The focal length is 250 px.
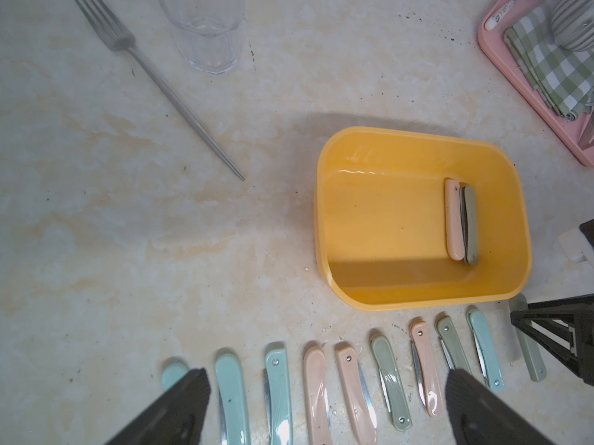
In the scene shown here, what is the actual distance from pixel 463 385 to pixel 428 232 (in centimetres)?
25.5

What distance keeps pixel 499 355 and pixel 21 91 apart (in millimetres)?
584

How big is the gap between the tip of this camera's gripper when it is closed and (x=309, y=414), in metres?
0.194

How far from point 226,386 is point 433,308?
0.799 ft

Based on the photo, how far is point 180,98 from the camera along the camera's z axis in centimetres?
27.8

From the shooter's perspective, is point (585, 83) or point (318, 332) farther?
point (585, 83)

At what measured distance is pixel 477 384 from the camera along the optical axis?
0.245 ft

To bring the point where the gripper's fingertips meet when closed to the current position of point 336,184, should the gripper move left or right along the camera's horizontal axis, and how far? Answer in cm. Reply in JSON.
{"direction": "right", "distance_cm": 3.9}

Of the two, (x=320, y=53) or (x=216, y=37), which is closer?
(x=216, y=37)

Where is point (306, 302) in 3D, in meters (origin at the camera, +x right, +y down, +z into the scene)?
(0.011, 0.081, 0.266)

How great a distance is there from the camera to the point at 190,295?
24.8cm

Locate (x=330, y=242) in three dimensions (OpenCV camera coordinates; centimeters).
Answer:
(3.9, 2.1, 27.5)

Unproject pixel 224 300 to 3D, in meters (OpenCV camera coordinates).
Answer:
(-0.071, 0.073, 0.253)

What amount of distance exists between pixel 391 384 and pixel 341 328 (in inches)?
3.00

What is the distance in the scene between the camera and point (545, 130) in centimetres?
37.9

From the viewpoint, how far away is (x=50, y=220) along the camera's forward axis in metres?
0.239

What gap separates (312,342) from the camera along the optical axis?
260 mm

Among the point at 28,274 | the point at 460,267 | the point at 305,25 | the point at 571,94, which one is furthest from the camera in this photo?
the point at 571,94

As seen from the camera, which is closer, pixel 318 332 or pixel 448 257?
pixel 318 332

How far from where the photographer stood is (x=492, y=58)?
1.206 ft

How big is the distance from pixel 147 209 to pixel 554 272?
53.8 cm

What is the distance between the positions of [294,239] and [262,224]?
0.038 m

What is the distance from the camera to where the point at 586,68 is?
391 mm

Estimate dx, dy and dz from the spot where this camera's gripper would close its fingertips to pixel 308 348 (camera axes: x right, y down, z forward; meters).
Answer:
(0.005, 0.071, 0.165)

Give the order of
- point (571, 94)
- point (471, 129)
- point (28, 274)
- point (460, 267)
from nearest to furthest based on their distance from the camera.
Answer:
point (28, 274) → point (460, 267) → point (471, 129) → point (571, 94)

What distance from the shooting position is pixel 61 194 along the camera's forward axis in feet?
0.801

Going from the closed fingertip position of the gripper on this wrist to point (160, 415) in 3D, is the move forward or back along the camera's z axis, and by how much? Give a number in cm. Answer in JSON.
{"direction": "back", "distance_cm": 2.4}
